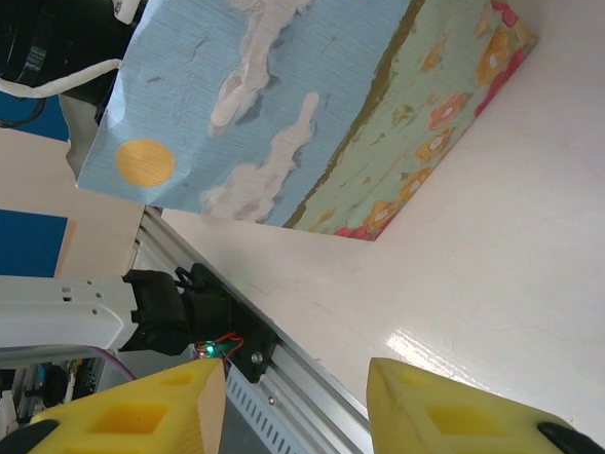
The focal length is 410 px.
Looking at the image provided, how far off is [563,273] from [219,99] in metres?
0.257

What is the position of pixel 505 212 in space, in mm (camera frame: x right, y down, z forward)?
(157, -11, 315)

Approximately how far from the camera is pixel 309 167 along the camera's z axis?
10.28 inches

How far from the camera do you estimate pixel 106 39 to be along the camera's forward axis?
0.202 m

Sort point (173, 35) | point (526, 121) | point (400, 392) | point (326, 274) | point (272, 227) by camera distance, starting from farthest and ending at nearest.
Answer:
point (272, 227)
point (326, 274)
point (526, 121)
point (173, 35)
point (400, 392)

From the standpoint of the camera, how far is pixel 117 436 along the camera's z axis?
0.193 ft

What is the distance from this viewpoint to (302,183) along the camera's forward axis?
26.9cm

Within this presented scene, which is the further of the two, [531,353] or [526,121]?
[526,121]

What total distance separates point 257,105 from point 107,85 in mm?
82

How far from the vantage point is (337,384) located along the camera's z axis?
404mm

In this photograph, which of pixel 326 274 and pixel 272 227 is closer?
pixel 326 274

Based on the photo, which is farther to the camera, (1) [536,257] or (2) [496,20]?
(1) [536,257]

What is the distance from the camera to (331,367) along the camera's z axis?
411 millimetres

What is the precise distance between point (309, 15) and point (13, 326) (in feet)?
1.117

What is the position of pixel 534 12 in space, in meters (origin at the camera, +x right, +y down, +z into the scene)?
(0.180, -0.166, 0.318)

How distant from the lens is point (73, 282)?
1.254ft

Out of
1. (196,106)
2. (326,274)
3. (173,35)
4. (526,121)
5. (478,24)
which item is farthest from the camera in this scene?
(326,274)

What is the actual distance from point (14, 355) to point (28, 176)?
28.8 centimetres

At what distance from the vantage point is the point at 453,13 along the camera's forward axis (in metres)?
0.238

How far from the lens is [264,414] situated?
0.470m

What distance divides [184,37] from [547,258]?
0.276 meters

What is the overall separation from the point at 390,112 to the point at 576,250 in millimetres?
160

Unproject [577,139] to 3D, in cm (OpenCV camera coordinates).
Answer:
(19.3, -6.2, 28.8)
